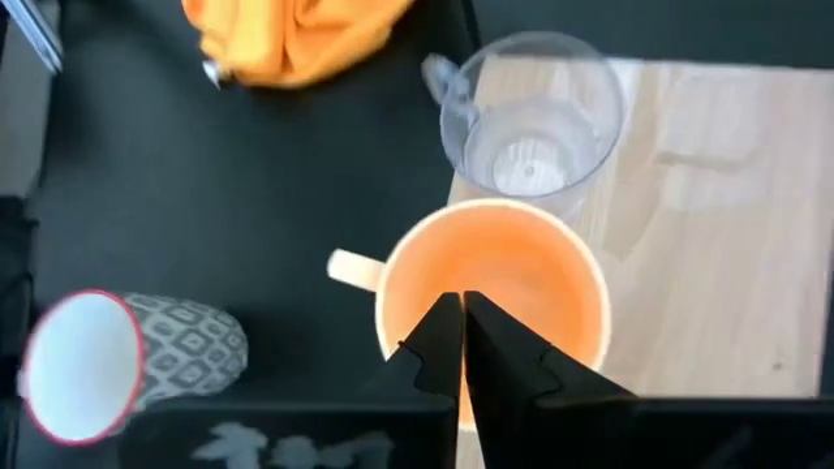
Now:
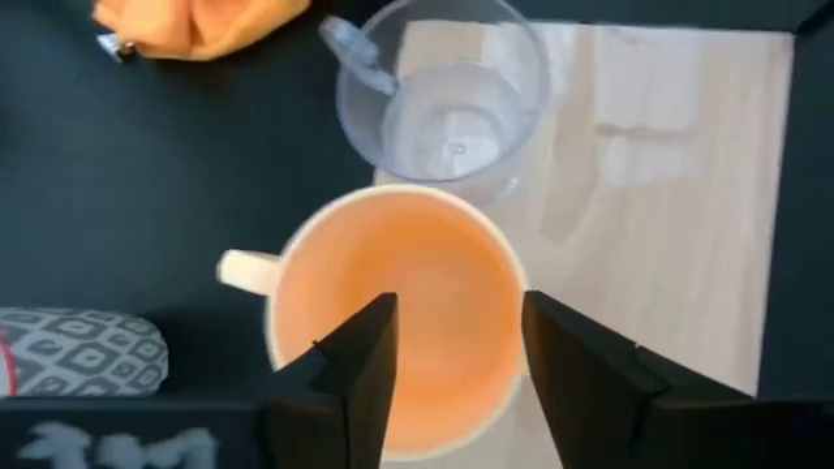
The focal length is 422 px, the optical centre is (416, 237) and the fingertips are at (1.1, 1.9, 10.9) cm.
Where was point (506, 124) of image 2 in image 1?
[575, 151]
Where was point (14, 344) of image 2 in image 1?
[143, 323]
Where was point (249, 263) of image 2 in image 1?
[360, 264]
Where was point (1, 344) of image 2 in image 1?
[134, 322]
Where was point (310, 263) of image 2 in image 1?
[411, 267]
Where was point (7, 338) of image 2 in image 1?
[137, 317]
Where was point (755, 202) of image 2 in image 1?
[816, 229]
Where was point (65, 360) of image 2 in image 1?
[177, 341]
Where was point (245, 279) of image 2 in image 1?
[357, 277]
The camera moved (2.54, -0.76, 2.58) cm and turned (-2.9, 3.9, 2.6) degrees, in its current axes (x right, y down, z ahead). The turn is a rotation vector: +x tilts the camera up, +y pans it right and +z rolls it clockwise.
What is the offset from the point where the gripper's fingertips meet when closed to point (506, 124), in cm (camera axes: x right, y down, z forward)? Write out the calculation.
Same point in image 1: (575, 151)
Lens distortion: small
With the camera's turn undone = (575, 151) rotated by (2.9, -3.9, -2.6) degrees = (540, 124)
Parallax in x = 540 - 506 = 34 px
Pixels from centre = 540 - 416 = 124 px
Depth = (focal length * move right - pixels from centre * move ahead) / parallax = (422 * 2.54 - 124 * 2.58) / 34 = (1071.88 - 319.92) / 34 = 751.96 / 34 = 22.1 cm
Right of the camera = (x - centre x) * depth / focal length = (506 - 416) * 22.1 / 422 = 4.7 cm
Down from the camera = (y - centre y) * depth / focal length = (124 - 237) * 22.1 / 422 = -5.9 cm
Offset = (right, down, depth) - fingertips = (4.7, -5.9, 22.1) - (1.1, 1.9, 10.9) = (3.6, -7.8, 11.2) cm
Between the fingers? no
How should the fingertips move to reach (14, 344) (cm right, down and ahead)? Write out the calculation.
Same point in image 1: (143, 323)
Lens distortion: small
With the camera's turn undone = (143, 323) rotated by (2.9, -3.9, -2.6) degrees = (107, 318)
Parallax in x = 107 - 14 = 93 px
Pixels from centre = 107 - 416 = -309 px
Depth = (focal length * move right - pixels from centre * move ahead) / parallax = (422 * 2.54 - (-309) * 2.58) / 93 = (1071.88 - (-797.22)) / 93 = 1869.1 / 93 = 20.1 cm
Right of the camera ~ -19.3 cm
Down from the camera ~ 5.1 cm
Offset = (right, down, depth) - fingertips = (-19.3, 5.1, 20.1) - (1.1, 1.9, 10.9) = (-20.4, 3.2, 9.2) cm
Between the fingers? no
